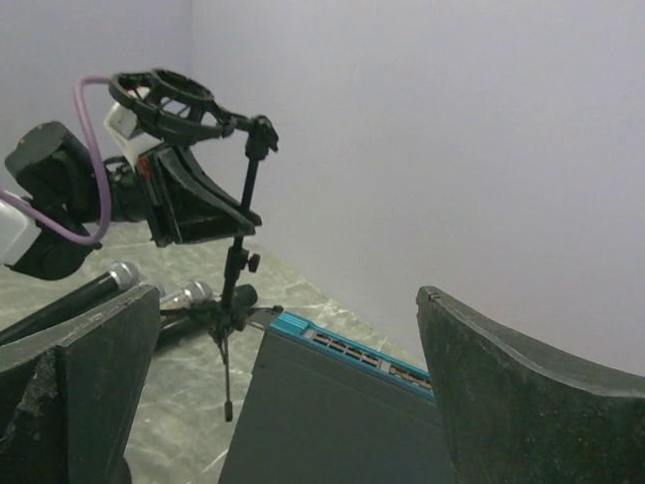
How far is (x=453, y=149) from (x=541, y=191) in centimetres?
12.3

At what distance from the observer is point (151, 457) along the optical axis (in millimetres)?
525

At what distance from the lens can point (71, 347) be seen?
92 mm

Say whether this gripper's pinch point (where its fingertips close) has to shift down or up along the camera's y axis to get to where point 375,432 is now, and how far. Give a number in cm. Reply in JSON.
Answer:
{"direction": "down", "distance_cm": 12.6}

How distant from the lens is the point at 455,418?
0.113 m

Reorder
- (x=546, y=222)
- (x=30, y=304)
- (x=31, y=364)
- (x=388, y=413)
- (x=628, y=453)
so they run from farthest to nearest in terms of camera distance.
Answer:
(x=30, y=304) > (x=546, y=222) > (x=388, y=413) > (x=31, y=364) > (x=628, y=453)

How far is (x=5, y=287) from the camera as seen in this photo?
68.5 cm

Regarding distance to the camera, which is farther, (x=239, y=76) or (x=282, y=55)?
(x=239, y=76)

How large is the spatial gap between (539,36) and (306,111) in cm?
35.8

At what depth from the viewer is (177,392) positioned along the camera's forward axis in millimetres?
602

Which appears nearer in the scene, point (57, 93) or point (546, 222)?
point (546, 222)

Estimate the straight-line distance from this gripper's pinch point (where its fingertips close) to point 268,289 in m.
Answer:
0.666

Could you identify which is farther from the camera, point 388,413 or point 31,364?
point 388,413

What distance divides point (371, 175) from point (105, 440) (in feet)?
2.020

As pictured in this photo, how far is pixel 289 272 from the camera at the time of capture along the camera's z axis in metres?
0.857

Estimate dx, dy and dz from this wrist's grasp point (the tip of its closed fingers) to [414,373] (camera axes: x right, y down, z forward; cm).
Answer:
(8.6, 8.7, 20.5)

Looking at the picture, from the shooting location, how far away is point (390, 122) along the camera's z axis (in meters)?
0.640

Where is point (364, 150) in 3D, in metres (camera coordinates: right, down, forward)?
(0.064, -0.142, 0.684)

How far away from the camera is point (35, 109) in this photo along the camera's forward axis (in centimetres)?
67.9

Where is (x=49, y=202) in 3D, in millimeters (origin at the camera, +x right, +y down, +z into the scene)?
(-267, -39, 413)

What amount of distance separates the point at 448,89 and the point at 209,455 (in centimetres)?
55.9

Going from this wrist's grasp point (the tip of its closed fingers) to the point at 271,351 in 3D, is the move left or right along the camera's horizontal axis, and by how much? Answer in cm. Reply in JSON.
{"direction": "left", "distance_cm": 2.8}

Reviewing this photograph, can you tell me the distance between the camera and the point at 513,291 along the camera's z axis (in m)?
0.601

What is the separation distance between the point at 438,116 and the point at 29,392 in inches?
23.18

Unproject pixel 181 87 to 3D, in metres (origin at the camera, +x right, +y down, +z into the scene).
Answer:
(-0.121, -0.133, 0.369)

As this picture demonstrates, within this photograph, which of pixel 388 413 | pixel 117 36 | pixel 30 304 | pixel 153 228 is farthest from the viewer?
pixel 117 36
